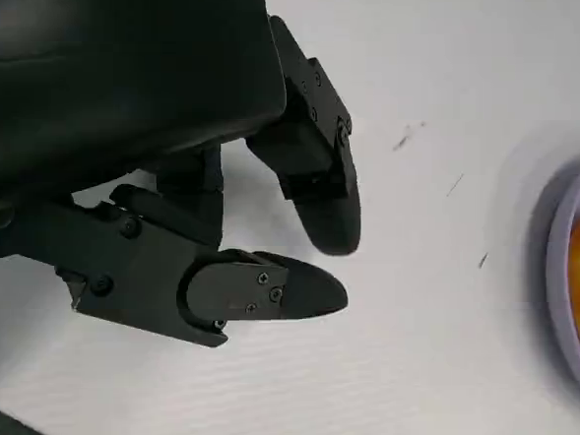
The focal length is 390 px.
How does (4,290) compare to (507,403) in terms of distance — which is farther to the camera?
(507,403)

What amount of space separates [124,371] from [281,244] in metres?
0.092

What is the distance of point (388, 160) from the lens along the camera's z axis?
22.6 cm

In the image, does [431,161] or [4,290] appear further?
[431,161]

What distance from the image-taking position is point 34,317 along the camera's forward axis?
0.161 metres

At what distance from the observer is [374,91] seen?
0.227 meters

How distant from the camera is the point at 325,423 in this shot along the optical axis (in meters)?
0.195

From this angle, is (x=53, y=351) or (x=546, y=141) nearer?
(x=53, y=351)

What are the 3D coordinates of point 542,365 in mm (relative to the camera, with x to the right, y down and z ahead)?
(162, 95, 245)

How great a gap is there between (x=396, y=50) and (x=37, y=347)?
0.243 m

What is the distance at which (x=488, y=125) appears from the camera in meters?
0.254

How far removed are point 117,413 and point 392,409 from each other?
0.138 metres

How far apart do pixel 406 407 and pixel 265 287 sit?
154 mm

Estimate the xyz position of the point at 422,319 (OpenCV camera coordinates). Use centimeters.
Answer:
(7.6, 5.9, 22.1)

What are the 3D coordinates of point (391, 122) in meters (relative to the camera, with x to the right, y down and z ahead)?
(0.060, -0.056, 0.229)

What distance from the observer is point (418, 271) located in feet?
0.735

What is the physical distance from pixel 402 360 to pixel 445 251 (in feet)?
0.227

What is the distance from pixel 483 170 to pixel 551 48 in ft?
0.408

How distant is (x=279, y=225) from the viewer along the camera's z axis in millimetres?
200

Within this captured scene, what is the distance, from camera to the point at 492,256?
242 mm

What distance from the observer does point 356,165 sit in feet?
0.717
